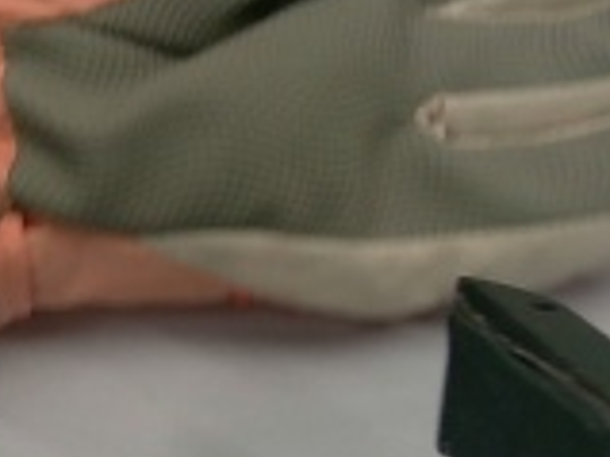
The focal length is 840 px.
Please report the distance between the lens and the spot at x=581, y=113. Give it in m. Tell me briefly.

It's 0.165 meters away.

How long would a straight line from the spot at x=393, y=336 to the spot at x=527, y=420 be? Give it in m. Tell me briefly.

Around 0.084 meters, point to point.

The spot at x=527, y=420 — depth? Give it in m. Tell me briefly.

The depth is 0.086 meters.

